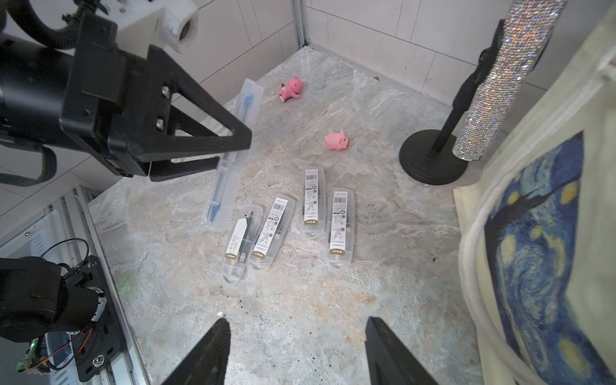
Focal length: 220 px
Prompt: Is the black stand @ (434, 159) closer to the image's left edge than to its right edge?
Response: no

Prompt: To spot the bag @ (550, 199) near the beginning of an edge-to-edge sweep of the photo, should the sweep begin at the left or right edge?
Response: right

